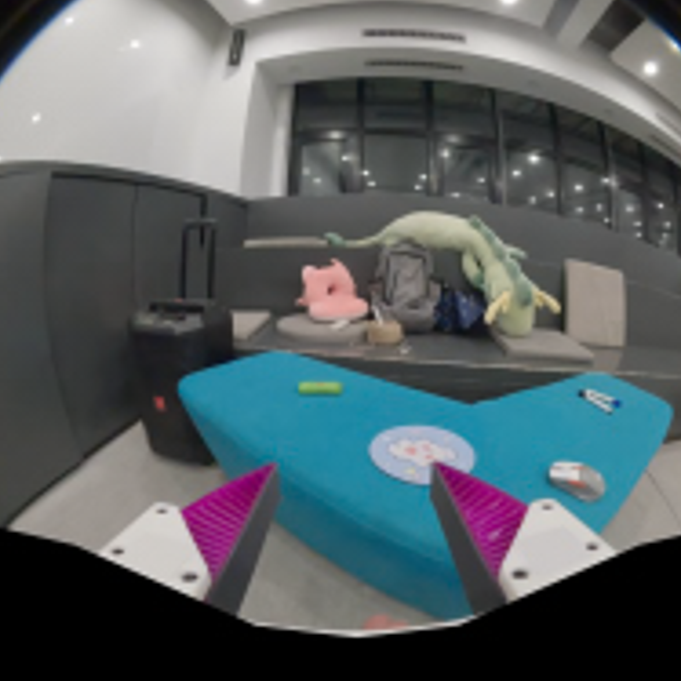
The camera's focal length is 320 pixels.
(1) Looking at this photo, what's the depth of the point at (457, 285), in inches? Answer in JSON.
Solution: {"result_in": 61.3}
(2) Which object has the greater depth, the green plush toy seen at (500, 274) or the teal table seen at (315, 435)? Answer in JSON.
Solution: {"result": "green plush toy"}
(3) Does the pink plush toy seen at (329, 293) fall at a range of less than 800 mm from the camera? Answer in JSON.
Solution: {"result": false}
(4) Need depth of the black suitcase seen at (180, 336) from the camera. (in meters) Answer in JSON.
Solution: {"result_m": 0.881}
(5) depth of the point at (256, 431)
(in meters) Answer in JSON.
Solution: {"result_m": 0.628}
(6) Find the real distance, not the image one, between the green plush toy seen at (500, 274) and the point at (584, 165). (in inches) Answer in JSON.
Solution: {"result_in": 108.2}
